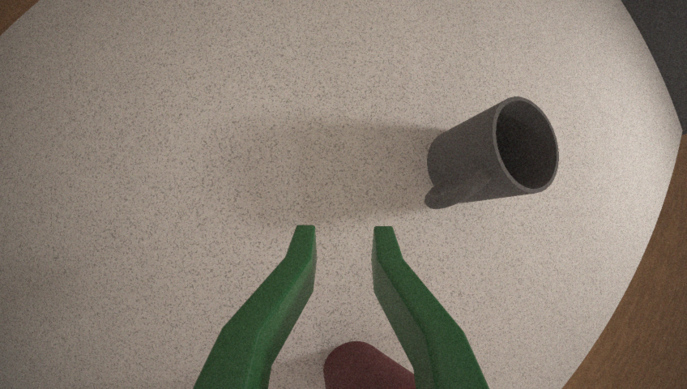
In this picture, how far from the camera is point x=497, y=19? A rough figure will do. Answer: about 0.32 m
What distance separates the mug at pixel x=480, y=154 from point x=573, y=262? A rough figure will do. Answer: about 0.25 m
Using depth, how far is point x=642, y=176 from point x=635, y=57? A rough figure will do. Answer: about 0.30 m
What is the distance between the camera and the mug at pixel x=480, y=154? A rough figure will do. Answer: about 0.20 m
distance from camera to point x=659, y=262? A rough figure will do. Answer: about 1.34 m
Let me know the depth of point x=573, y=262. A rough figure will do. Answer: about 0.32 m
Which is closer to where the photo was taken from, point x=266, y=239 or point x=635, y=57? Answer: point x=266, y=239
